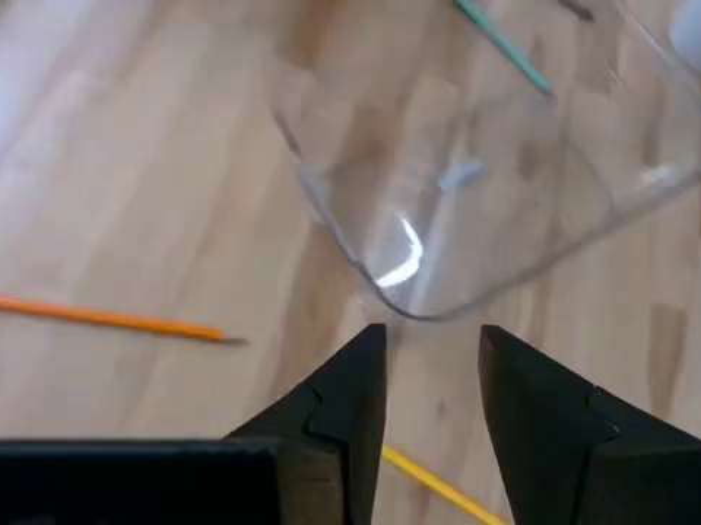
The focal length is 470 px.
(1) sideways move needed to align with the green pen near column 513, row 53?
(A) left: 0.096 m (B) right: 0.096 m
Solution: (B)
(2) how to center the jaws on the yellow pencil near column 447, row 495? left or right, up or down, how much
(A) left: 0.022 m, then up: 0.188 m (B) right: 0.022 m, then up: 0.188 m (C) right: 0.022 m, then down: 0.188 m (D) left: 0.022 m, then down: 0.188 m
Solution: (C)
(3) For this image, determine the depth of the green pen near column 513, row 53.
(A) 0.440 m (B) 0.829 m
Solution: (A)
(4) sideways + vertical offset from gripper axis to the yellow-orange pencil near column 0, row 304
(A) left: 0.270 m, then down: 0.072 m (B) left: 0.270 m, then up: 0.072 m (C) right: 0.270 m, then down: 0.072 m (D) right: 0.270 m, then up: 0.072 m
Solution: (A)
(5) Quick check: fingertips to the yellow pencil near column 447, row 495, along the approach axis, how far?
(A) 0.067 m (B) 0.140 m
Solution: (B)
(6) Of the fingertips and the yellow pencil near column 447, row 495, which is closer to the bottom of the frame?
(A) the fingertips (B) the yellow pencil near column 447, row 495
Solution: (B)
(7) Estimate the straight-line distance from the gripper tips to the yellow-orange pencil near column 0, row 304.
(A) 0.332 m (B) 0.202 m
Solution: (A)
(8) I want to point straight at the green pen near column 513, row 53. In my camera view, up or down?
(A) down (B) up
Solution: (B)
